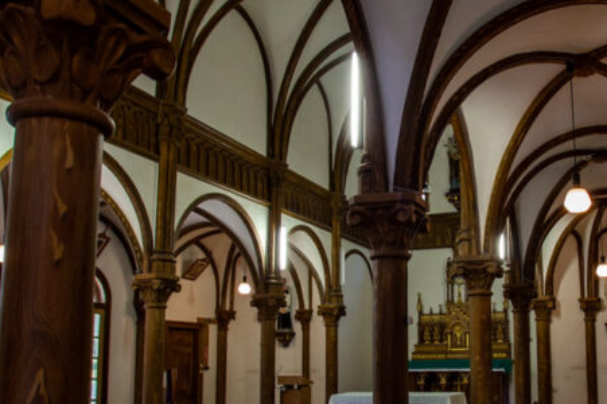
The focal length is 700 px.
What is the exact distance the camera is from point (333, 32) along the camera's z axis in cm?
1370

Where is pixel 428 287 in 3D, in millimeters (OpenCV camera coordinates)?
(3432, 2329, 18724)

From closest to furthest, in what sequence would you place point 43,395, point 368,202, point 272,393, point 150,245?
point 43,395
point 368,202
point 150,245
point 272,393

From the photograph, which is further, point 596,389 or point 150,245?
point 596,389

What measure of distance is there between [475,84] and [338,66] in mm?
7977

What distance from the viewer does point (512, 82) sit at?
957cm

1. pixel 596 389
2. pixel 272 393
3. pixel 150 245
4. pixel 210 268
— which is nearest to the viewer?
pixel 150 245

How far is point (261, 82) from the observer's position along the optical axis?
13.5 m

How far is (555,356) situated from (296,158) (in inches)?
345

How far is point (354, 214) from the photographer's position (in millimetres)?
6061

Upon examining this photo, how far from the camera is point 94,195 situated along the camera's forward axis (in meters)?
2.98

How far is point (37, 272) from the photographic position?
277cm

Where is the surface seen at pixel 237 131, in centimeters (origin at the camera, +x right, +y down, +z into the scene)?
(-109, -123, 1296)

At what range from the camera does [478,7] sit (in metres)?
6.63

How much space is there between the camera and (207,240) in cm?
1989

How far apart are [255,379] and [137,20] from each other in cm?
1731

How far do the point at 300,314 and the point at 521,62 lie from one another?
37.9 ft

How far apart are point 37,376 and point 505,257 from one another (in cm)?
1220

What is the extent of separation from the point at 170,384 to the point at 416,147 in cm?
1317

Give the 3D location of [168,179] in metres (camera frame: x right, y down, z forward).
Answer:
(-1.94, -0.31, 11.10)

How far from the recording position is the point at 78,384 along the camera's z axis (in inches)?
108

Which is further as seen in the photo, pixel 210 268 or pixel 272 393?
pixel 210 268

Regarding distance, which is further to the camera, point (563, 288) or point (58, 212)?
point (563, 288)
